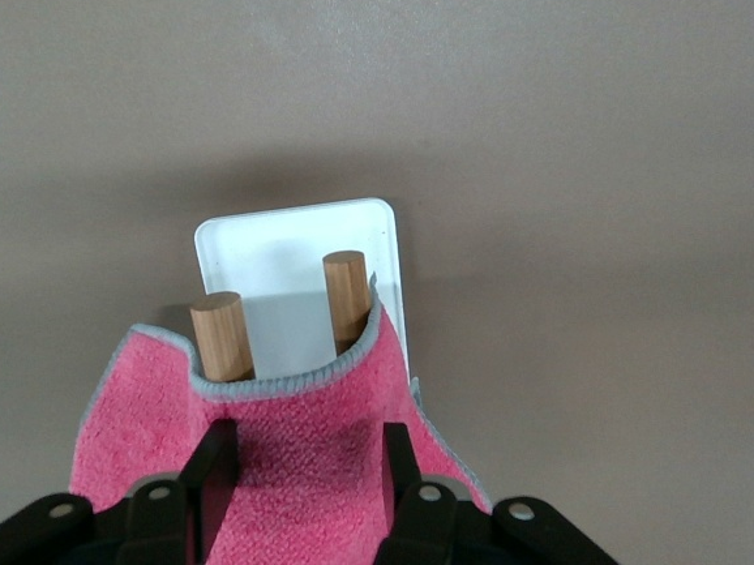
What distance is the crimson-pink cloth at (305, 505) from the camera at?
0.151 metres.
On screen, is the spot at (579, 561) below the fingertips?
Yes.
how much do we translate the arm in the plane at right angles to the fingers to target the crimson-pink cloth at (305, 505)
Left: 0.000 metres, down: 0.011 metres.
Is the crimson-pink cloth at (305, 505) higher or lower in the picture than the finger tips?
Lower.
